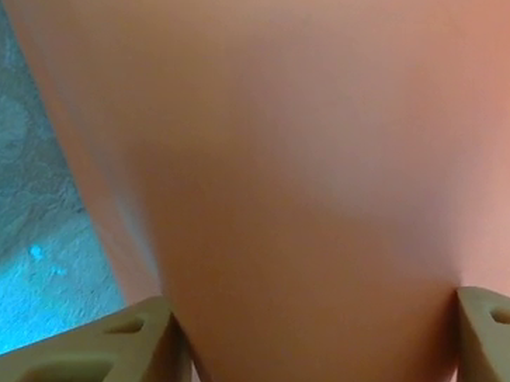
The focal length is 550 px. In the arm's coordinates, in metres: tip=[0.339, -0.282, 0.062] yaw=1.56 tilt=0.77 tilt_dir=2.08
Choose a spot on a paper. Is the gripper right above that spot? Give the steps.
Paper: at (329, 41)
Going straight down, the gripper lands at: (313, 319)
Offset right in the picture ≈ 0.002 m
Offset up in the picture ≈ 0.047 m
Picture right, in the arm's axes = (cos(yaw), sin(yaw)) = (cos(1.56), sin(1.56)) = (0.011, 1.000)
Picture up, in the arm's axes = (-sin(yaw), cos(yaw)) = (-1.000, 0.011)
Move = offset right · picture right + offset up · picture up = 0.002 · (0.011, 1.000) + 0.047 · (-1.000, 0.011) = (-0.047, 0.003) m
New position = tip + move = (0.339, -0.282) + (-0.047, 0.003) = (0.292, -0.279) m
Length of the move = √((-0.047)² + 0.003²) = 0.047 m
Lined up (within 0.02 m)? 0.047 ≥ 0.02, so no
